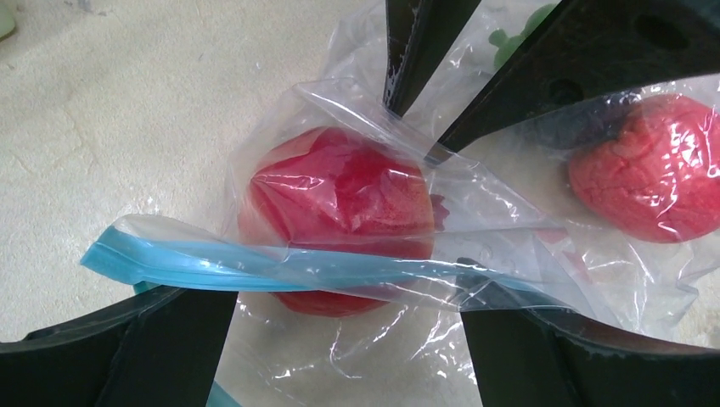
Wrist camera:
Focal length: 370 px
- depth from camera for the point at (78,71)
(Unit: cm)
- 18.0 cm
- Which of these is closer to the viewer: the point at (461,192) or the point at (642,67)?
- the point at (642,67)
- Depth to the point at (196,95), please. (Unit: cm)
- 18.7 cm
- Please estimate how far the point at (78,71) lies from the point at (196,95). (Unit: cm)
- 5.7 cm
